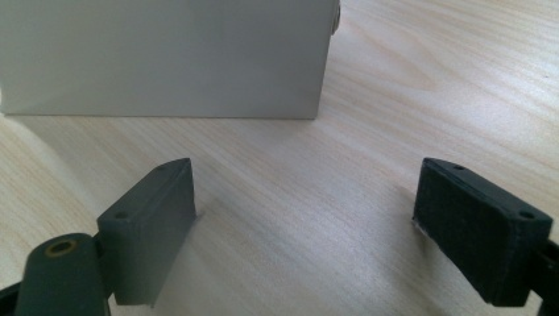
Prompt: Is the spot at <554, 127> nearer the camera than the spot at <75, 273> is?
Response: No.

Prompt: From the grey plate at <164, 59>, how far is the spot at <396, 25>? I need it in cm.
Response: 12.5 cm.

Prompt: How far is the spot at <438, 187> from where the picture was taken? I need it in cm.
Response: 8.1 cm.

Prompt: How far does the grey plate at <164, 59> lie from the point of view of this shot? I need it in cm.
Response: 10.7 cm.

